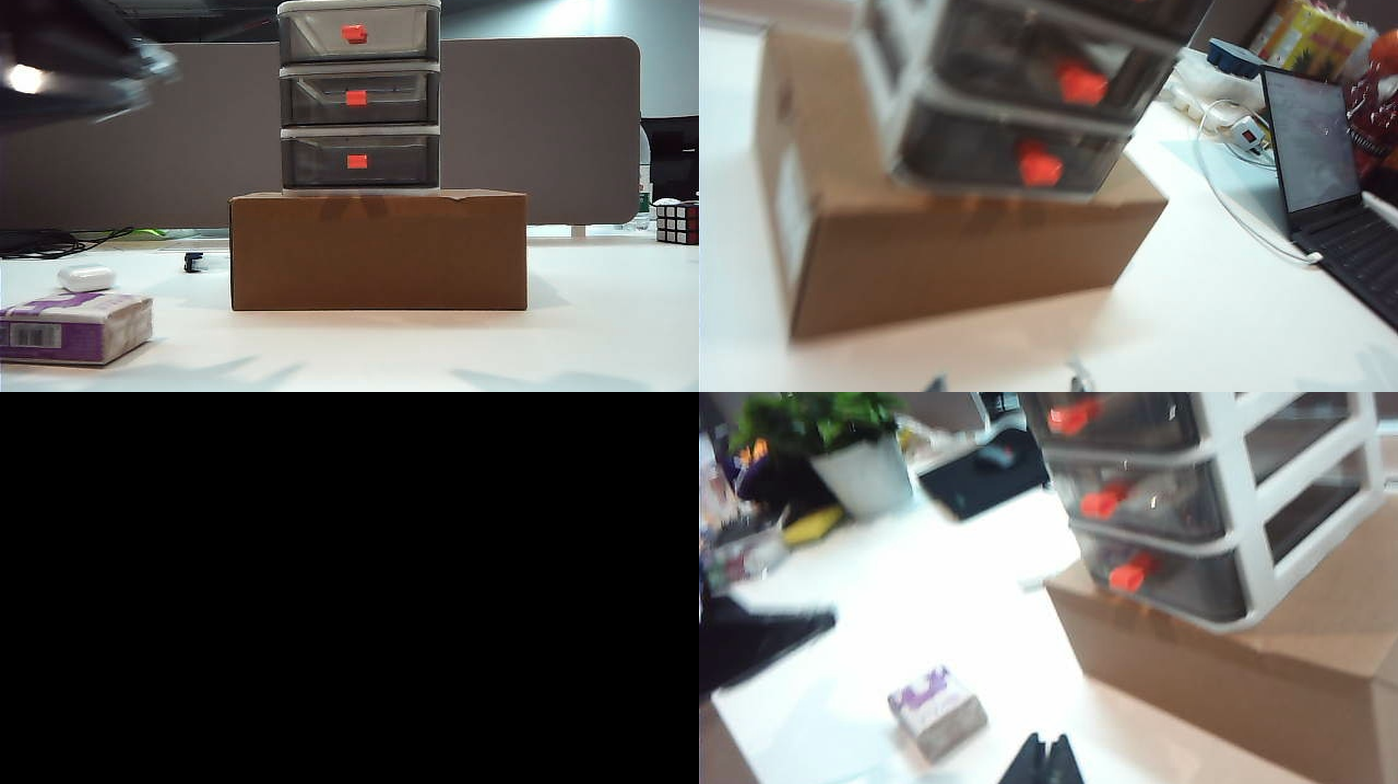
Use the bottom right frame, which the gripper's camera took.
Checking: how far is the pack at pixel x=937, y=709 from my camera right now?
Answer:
417 millimeters
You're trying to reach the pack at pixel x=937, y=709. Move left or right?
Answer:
left
